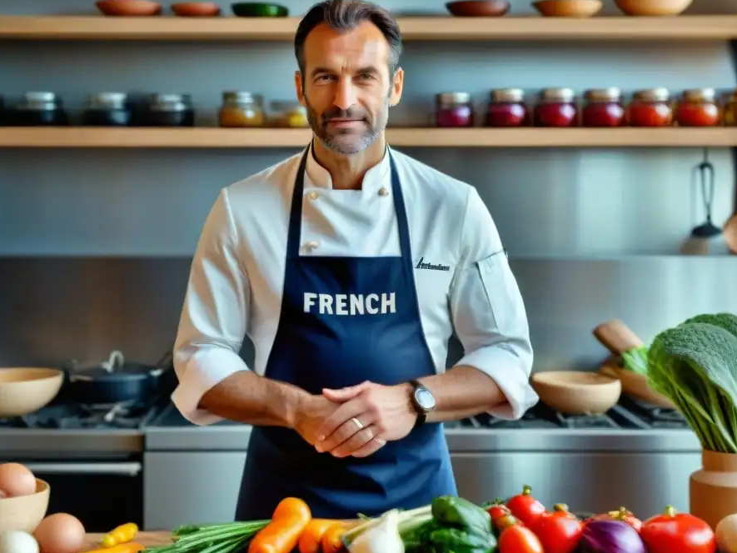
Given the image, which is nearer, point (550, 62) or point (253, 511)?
point (253, 511)

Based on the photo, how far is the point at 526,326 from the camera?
2.06 meters

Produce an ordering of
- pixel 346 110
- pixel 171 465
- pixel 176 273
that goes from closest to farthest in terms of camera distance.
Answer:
pixel 346 110
pixel 171 465
pixel 176 273

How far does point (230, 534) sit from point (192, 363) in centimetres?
50

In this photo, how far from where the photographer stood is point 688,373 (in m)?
1.72

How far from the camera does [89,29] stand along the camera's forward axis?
336cm

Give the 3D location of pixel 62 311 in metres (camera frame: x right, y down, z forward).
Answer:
(-1.07, 0.12, 3.67)

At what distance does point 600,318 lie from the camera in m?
3.63

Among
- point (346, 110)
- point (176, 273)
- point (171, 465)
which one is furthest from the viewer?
point (176, 273)

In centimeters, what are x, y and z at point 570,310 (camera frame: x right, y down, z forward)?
(70, 12, 363)

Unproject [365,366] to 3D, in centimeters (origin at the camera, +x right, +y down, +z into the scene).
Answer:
(-1, 18, 210)

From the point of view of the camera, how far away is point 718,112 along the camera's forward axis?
3.43 m

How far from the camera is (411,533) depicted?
5.06ft

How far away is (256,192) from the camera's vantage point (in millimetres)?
2142

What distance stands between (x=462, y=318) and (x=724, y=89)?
195 centimetres

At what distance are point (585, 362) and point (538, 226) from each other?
20.0 inches

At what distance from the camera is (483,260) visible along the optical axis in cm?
212

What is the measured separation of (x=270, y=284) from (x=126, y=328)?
171 cm

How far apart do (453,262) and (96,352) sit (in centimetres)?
193

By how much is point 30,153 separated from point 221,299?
1948 mm

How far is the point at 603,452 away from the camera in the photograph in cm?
296

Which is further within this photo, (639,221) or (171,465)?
(639,221)
